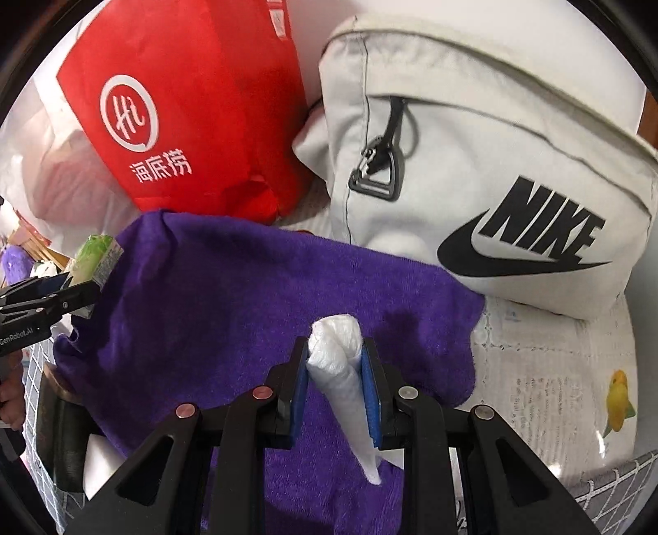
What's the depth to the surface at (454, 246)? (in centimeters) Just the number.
14.1
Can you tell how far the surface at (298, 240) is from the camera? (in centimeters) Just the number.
18.1
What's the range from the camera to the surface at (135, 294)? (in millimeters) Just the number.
208
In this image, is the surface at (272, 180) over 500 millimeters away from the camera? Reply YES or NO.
NO.
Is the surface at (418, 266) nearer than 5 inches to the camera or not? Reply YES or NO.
NO.
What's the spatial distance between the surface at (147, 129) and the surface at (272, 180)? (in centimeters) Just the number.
12.6
